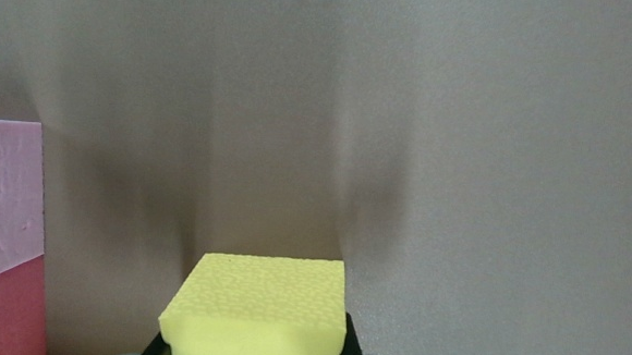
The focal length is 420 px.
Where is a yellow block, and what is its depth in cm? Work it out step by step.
Location: (253, 326)
Edge pixels: (172, 350), (340, 350)
Size in the image = 340 − 172 = 168 px
Real size ≈ 5.2 cm
Distance from the camera = focal length × real size ÷ size in the image = 420 × 5.2 ÷ 168 = 13.0 cm
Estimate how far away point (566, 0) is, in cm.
15.9
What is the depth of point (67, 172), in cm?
18.3
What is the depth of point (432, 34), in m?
0.16
